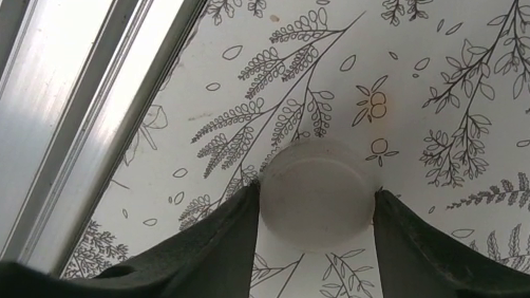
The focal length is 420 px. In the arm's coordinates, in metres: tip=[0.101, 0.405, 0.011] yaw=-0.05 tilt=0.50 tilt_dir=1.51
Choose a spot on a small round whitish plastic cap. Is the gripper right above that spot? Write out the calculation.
Small round whitish plastic cap: pixel (319, 188)
Going straight down, the gripper lands at: (315, 197)
Offset right in the image ≈ 0.002 m
Offset up in the image ≈ 0.006 m
Image right, in the arm's axes = (cos(yaw), sin(yaw)) = (cos(-0.05), sin(-0.05)) = (0.999, -0.050)
Image up, in the arm's axes = (-sin(yaw), cos(yaw)) = (0.050, 0.999)
Move = offset right · image right + offset up · image up = 0.002 · (0.999, -0.050) + 0.006 · (0.050, 0.999) = (0.002, 0.006) m
Goal = tip + move = (0.101, 0.405) + (0.002, 0.006) = (0.103, 0.411) m
Distance to move = √(0.002² + 0.006²) = 0.006 m
Lined up (within 0.02 m)? 0.006 < 0.02, so yes
